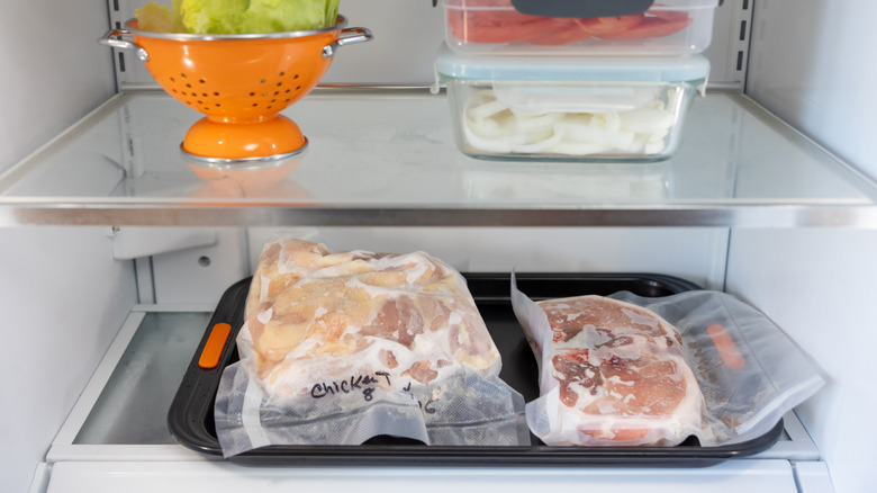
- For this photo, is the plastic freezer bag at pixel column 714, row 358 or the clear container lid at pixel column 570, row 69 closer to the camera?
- In the depth comparison of the plastic freezer bag at pixel column 714, row 358 and the clear container lid at pixel column 570, row 69, the closer one is the clear container lid.
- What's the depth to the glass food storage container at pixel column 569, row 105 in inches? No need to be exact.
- Relative to the camera, the glass food storage container at pixel column 569, row 105 sits at a depth of 36 in.
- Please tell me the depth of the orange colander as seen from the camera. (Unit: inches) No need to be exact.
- Seen from the camera, the orange colander lies at a depth of 37 in.
